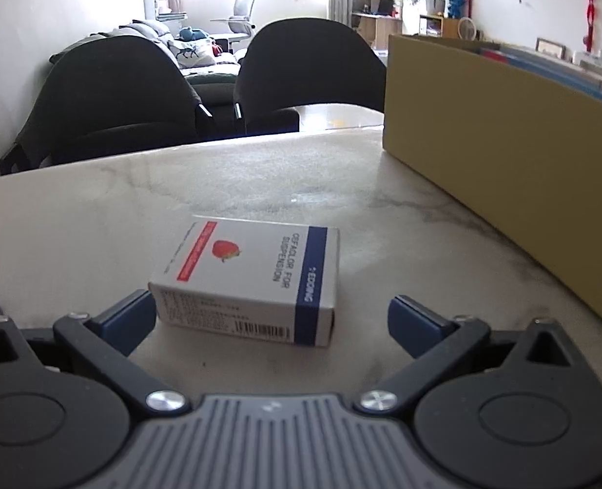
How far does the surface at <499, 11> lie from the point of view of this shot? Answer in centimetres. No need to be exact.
approximately 218 centimetres
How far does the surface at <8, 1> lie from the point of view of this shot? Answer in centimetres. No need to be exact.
approximately 53 centimetres
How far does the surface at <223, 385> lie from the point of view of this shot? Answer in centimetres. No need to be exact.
approximately 16 centimetres
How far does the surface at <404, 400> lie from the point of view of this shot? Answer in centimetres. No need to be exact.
approximately 7 centimetres
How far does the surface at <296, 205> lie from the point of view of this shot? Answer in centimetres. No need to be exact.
approximately 28 centimetres
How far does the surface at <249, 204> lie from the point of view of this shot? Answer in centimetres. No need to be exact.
approximately 28 centimetres
